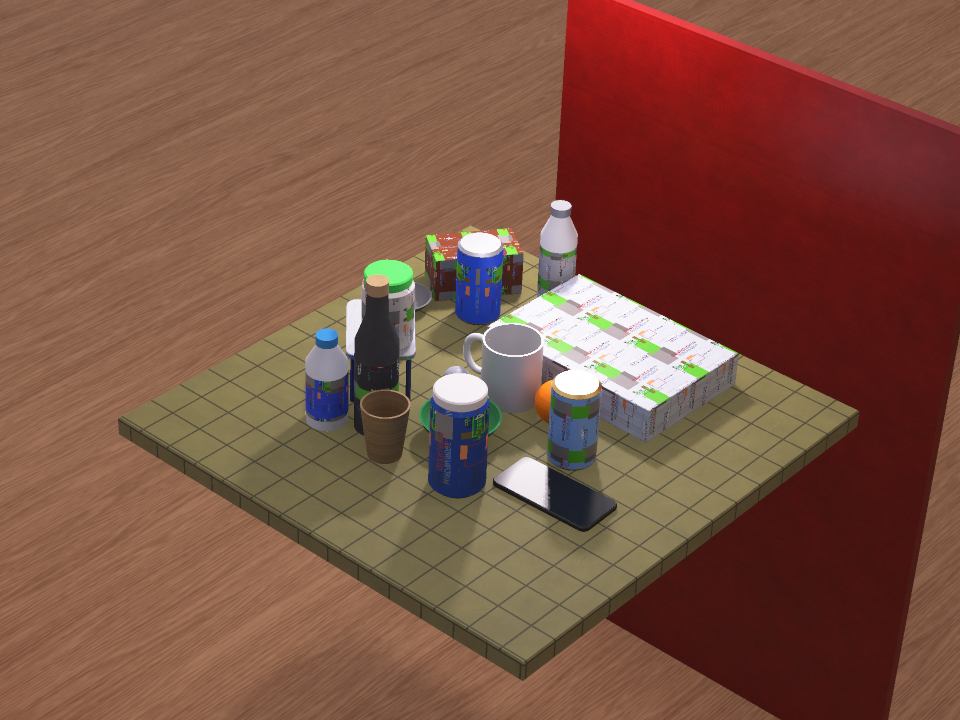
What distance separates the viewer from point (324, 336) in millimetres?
2963

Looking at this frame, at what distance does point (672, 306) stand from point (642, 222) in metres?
0.145

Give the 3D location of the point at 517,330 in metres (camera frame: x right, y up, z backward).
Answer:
(0.052, 0.041, -3.090)

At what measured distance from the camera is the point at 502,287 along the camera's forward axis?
331.2 cm

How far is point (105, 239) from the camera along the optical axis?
5.045m

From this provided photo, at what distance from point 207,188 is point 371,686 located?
176.4cm

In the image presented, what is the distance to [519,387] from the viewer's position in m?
3.048

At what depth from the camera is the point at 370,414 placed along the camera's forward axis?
2916 millimetres

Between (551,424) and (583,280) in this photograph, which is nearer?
(551,424)

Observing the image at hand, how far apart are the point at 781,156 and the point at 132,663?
144.9 centimetres

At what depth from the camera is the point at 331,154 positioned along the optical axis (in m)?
5.411

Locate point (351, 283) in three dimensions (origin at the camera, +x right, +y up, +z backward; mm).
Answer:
(-283, 169, -4927)

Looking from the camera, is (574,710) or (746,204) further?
(574,710)

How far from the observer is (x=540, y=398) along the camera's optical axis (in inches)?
119.07

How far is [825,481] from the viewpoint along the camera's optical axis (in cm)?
351.8

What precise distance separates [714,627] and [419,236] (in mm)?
1569

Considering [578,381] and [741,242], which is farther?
[741,242]
